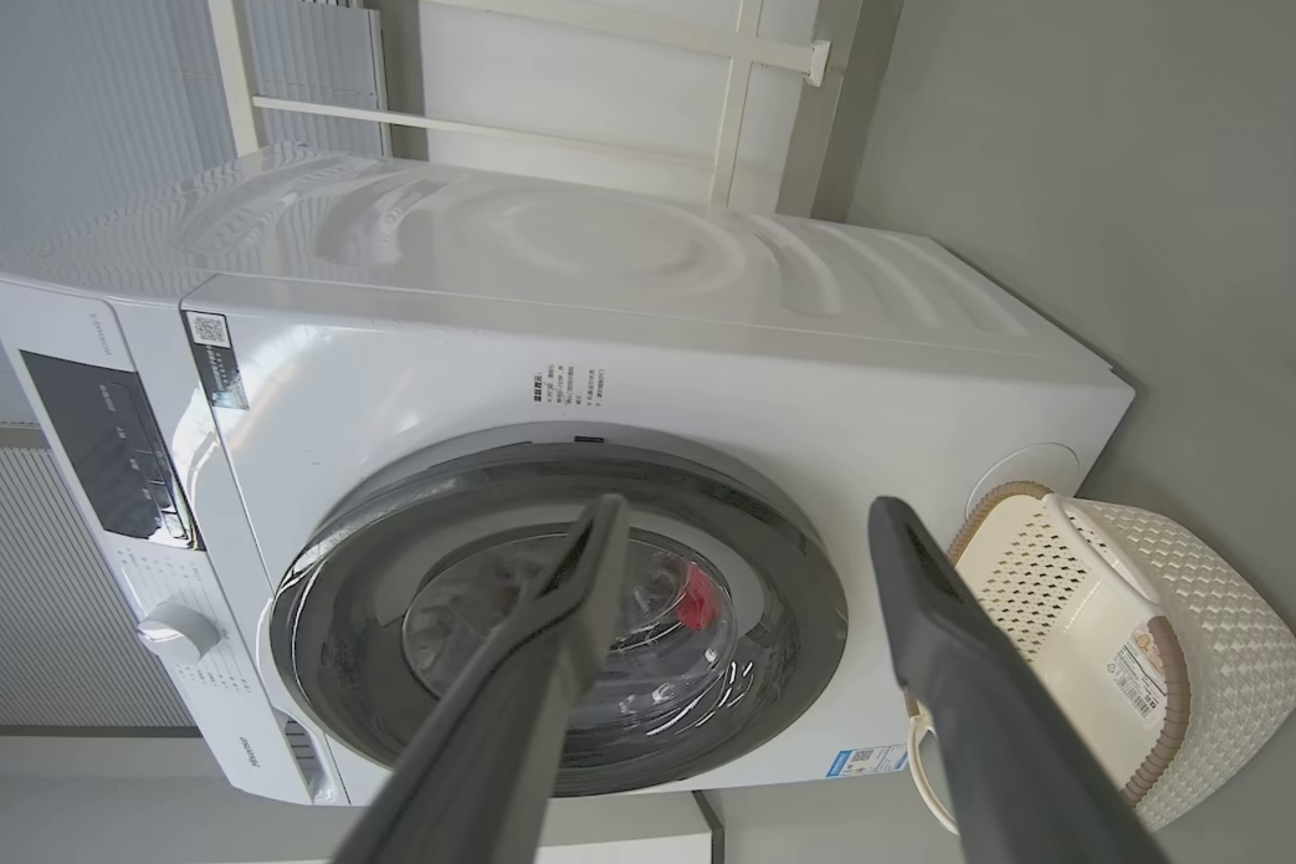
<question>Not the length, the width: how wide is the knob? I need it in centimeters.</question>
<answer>5.2 centimeters</answer>
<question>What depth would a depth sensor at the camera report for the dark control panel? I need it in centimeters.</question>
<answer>39.6 centimeters</answer>
